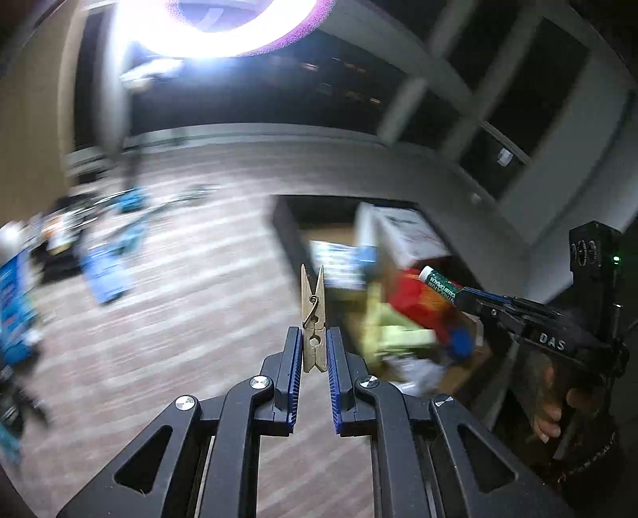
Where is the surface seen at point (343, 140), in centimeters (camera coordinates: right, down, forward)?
(8.8, -41.6, 70.3)

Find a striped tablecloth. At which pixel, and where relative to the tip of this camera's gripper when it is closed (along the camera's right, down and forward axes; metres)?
[172,303], offset (-0.149, 0.000, 0.092)

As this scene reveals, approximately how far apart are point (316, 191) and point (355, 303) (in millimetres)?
240

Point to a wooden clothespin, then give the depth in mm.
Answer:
[313, 315], 125 mm

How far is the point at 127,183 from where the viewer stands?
11.47 inches

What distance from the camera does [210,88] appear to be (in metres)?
0.375

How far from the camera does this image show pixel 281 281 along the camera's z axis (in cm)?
29.1

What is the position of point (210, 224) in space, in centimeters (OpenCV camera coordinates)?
(-14.1, -6.2, 30.5)

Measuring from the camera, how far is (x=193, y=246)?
0.898 ft

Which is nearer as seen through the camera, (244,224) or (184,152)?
(244,224)

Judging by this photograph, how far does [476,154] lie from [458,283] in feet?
4.013

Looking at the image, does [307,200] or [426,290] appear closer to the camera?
[426,290]

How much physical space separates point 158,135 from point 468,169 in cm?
153.6

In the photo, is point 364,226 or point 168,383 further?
point 364,226

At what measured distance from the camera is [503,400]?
290 millimetres

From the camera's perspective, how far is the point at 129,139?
326mm

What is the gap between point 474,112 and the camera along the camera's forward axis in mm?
964

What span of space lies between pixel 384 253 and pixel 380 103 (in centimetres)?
63.7

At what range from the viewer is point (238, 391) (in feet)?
0.240
